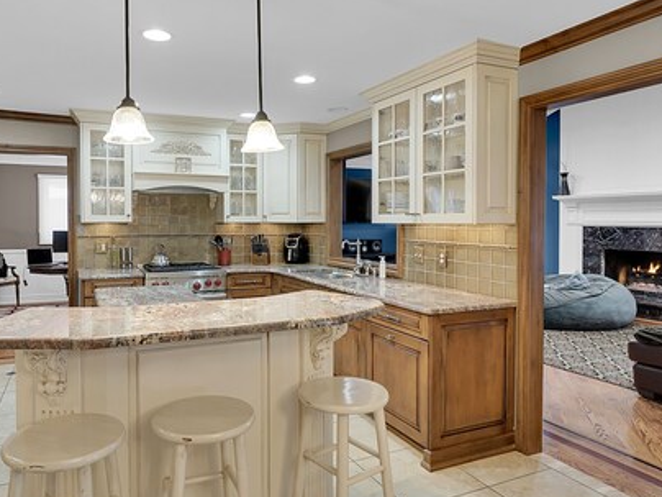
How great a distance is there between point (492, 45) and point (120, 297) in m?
2.70

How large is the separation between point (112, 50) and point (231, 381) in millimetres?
2169

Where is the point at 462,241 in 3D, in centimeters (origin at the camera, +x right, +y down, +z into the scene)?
(91, -5, 362)

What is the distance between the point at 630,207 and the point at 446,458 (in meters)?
5.93

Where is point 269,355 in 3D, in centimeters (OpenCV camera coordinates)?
(-26, 44, 206)

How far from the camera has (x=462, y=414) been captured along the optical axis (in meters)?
3.06

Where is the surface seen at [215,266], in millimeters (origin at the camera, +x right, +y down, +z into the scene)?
(-1258, 191, 5243)

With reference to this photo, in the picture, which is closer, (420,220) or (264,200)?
(420,220)

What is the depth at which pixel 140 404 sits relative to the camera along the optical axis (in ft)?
5.96

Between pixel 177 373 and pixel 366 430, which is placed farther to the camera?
pixel 366 430

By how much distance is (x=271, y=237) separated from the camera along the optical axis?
5.75 metres

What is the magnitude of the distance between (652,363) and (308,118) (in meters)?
3.57

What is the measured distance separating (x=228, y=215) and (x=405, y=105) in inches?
92.1

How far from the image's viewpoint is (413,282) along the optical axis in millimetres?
4065

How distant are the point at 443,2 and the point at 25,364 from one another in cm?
239

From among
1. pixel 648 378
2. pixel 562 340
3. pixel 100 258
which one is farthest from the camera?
pixel 562 340

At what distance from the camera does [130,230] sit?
509 centimetres

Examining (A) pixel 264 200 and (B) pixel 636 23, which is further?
(A) pixel 264 200

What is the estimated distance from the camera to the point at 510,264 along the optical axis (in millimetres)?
3213

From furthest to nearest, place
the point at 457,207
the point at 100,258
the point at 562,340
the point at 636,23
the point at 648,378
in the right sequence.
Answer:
the point at 562,340
the point at 100,258
the point at 648,378
the point at 457,207
the point at 636,23

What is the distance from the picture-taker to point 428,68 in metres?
3.34

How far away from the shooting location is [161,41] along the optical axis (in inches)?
109

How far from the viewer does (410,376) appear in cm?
311
